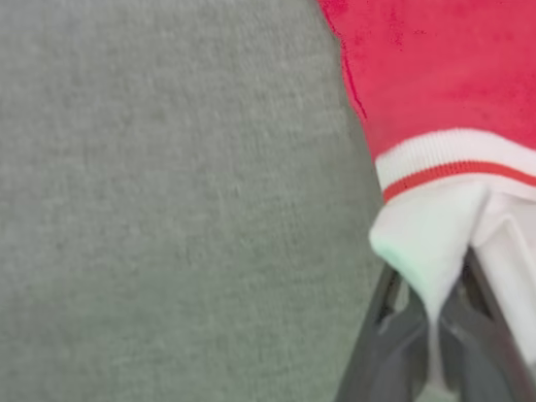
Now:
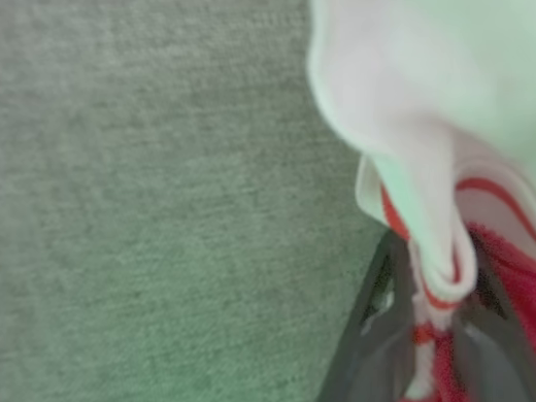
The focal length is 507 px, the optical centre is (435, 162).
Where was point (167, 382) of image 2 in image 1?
[298, 247]
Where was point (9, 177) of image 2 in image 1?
[216, 134]
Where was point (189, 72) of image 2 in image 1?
[317, 74]
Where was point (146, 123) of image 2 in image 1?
[295, 100]
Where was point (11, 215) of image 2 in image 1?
[214, 155]
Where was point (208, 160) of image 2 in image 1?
[327, 116]
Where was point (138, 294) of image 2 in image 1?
[285, 192]
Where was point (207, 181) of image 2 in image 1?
[326, 127]
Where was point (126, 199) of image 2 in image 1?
[281, 140]
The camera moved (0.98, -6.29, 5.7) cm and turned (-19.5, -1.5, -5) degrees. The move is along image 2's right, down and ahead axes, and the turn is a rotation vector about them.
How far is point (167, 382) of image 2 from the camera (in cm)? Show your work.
In image 1: (298, 247)
Lens distortion: too large to triangulate
Estimated depth ~ 8.0 cm
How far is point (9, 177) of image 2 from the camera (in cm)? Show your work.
In image 1: (216, 134)
Lens distortion: too large to triangulate
Estimated depth ~ 7.6 cm
